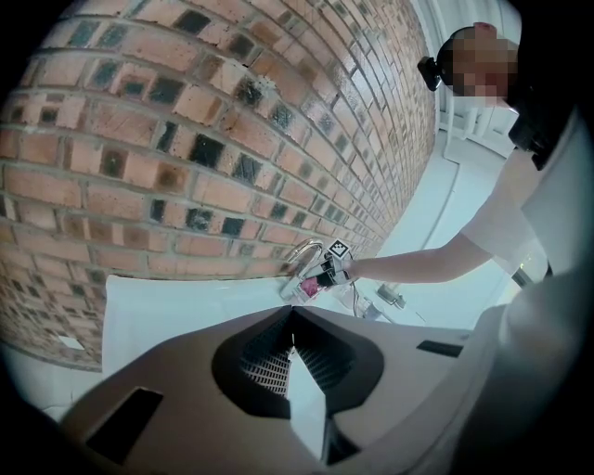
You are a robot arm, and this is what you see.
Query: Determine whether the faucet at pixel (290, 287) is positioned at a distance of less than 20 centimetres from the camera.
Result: no
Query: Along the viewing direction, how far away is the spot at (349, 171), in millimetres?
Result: around 415 millimetres
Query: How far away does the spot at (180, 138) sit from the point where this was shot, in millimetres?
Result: around 151 millimetres
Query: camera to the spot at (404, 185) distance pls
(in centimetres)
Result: around 86.0 centimetres
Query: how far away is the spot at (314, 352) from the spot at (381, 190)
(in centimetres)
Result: around 78.8 centimetres
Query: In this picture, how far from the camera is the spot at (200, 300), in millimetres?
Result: around 290 millimetres
